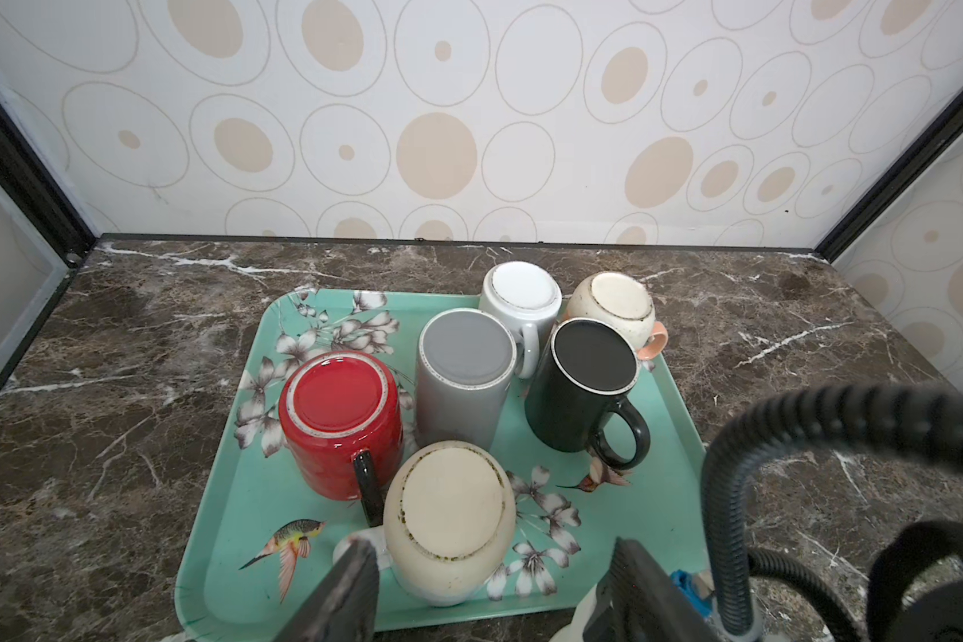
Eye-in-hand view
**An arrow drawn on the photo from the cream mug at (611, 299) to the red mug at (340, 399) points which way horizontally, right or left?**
left

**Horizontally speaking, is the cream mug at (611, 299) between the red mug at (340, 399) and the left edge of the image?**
no

